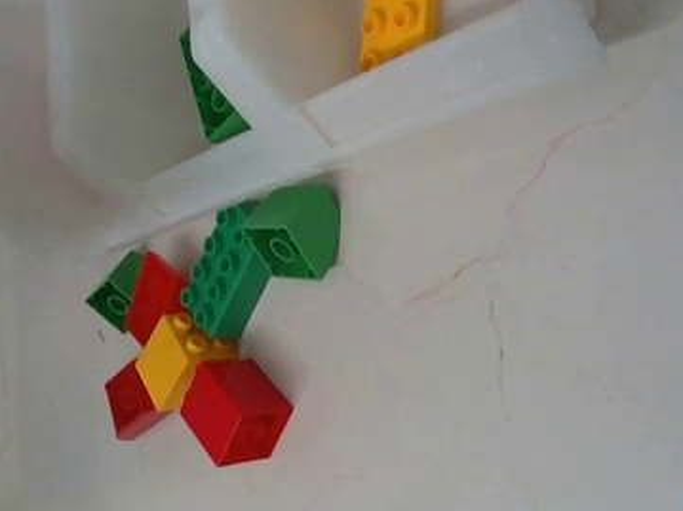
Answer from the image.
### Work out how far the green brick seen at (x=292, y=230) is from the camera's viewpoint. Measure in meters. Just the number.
0.310

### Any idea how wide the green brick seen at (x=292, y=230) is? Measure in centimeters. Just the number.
4.2

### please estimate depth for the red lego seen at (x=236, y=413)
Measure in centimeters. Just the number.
33.2

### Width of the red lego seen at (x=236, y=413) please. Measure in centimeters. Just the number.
5.2

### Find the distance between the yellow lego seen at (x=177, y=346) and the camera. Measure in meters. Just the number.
0.365

